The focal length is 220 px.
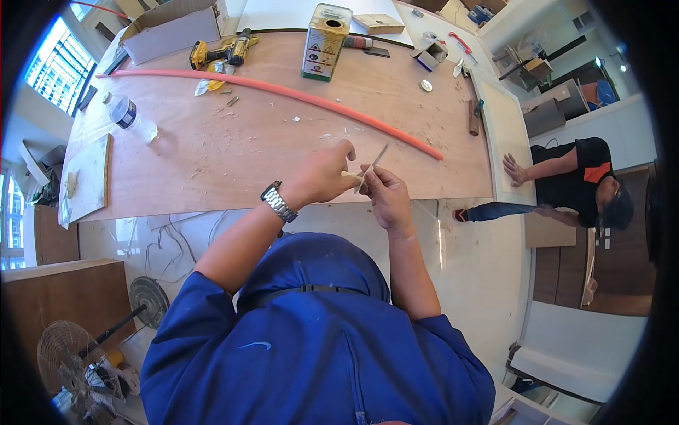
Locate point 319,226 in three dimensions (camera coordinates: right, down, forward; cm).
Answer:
(-7.9, 7.6, 138.3)

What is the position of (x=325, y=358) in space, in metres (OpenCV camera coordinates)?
(-0.006, 0.135, 0.173)

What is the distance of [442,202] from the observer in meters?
1.58

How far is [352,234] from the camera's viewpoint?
145.3cm

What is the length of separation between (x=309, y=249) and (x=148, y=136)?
0.65 meters

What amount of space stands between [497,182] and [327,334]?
94.7 centimetres

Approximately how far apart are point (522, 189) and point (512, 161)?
0.560 ft

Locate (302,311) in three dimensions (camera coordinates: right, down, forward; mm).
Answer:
(-34, 111, 232)

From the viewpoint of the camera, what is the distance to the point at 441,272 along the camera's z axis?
1604mm

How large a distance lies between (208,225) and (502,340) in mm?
3556

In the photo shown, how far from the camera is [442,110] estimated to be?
0.73 metres

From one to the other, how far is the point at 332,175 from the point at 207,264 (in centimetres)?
22.7

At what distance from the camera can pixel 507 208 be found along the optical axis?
1.20 meters

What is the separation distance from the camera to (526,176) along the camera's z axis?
737 millimetres

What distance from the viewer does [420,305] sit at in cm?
35.6

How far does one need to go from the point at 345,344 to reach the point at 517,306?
3062mm

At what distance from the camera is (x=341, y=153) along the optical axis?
33.3 centimetres

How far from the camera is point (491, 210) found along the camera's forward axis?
4.507ft
